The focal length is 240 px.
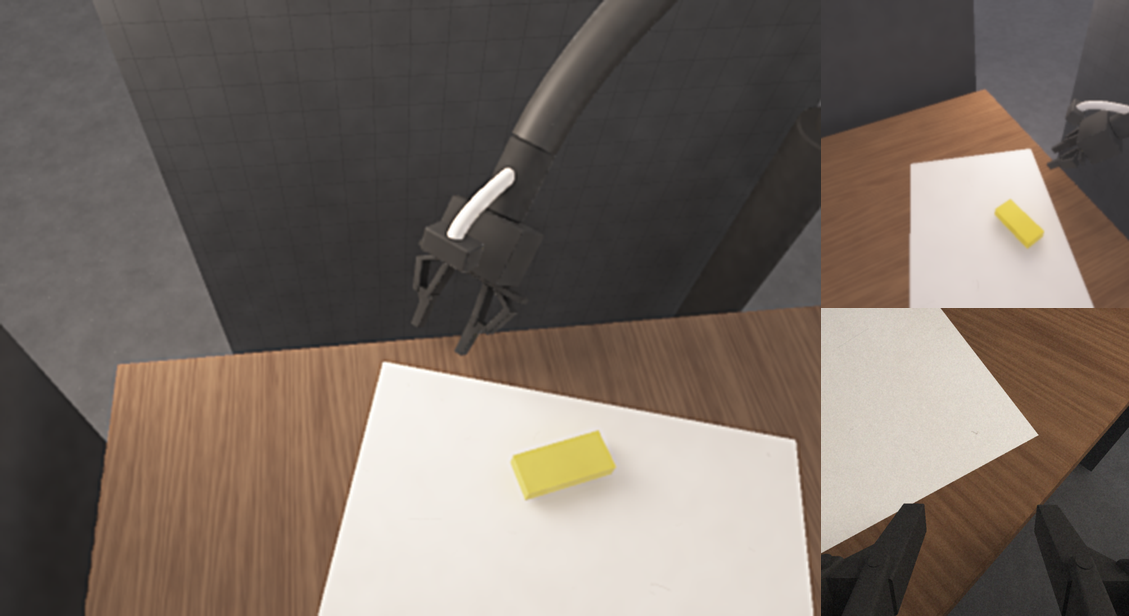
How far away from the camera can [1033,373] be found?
0.155 meters

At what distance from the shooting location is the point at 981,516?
0.402 ft

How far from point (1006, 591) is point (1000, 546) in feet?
2.209

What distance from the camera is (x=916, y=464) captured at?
0.139 m

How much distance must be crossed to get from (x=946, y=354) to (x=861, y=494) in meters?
0.111

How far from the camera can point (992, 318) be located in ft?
0.597

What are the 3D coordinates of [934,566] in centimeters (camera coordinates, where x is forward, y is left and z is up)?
(11.6, 1.9, -5.0)

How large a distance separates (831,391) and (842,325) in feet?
0.230

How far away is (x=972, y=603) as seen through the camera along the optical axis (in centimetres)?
69.5

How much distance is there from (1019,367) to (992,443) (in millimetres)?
59

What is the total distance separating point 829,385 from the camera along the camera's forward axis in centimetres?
17.5

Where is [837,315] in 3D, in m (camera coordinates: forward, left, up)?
(0.208, 0.117, 0.125)

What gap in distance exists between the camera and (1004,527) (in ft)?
0.389

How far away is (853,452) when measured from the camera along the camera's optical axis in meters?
0.148

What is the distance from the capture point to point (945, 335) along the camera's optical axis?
180 mm

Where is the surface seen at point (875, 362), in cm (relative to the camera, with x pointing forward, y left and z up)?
(17.8, 7.3, 7.3)

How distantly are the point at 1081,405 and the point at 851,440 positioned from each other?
0.142m
